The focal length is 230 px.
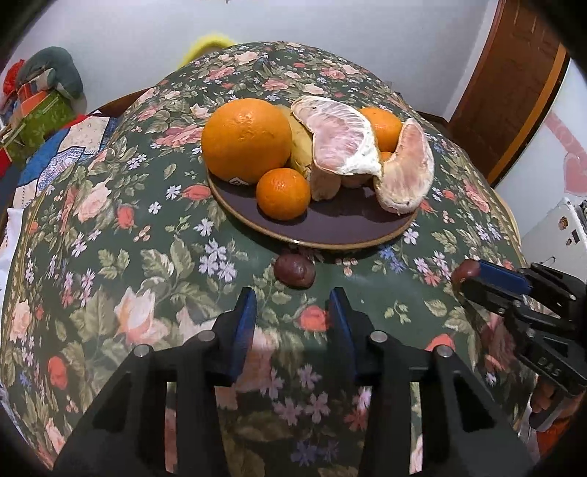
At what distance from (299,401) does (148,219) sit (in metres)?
0.15

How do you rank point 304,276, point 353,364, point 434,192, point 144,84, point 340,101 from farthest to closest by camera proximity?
point 144,84 → point 340,101 → point 434,192 → point 304,276 → point 353,364

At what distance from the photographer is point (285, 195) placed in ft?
0.45

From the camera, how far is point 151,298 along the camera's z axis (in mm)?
109

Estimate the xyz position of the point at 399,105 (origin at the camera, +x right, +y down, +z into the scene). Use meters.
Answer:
(0.220, -0.274, 0.378)

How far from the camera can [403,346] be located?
68 millimetres

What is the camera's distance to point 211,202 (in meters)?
0.15

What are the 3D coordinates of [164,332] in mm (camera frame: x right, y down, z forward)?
(-71, 52, 101)

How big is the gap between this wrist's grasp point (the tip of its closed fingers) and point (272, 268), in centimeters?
2.2

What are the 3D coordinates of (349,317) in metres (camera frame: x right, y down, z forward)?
(0.023, 0.034, 0.089)

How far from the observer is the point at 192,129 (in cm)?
22.8

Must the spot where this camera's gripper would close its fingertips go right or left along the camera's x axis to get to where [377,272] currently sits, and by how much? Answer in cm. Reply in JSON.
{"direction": "right", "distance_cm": 5.7}

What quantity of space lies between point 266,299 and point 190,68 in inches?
21.69

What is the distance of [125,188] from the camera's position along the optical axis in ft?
0.49

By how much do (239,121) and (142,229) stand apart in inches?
3.93

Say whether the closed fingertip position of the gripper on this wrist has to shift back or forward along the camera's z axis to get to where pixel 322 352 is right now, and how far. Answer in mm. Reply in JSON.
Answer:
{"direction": "back", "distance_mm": 20}

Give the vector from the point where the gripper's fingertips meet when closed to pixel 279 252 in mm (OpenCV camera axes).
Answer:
(-10, -24, 18)

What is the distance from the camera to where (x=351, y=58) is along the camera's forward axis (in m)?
1.13

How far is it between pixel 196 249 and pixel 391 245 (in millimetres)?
138

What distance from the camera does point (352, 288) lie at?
138mm

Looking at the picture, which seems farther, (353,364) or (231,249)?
(231,249)

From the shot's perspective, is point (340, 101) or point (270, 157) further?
point (340, 101)

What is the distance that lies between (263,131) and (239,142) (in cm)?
1.6

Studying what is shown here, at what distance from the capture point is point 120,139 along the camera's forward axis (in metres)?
0.18

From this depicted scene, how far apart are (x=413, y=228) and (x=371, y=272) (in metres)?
0.06

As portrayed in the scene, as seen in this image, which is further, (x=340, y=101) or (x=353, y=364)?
(x=340, y=101)

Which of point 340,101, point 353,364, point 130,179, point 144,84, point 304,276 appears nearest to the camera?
point 353,364
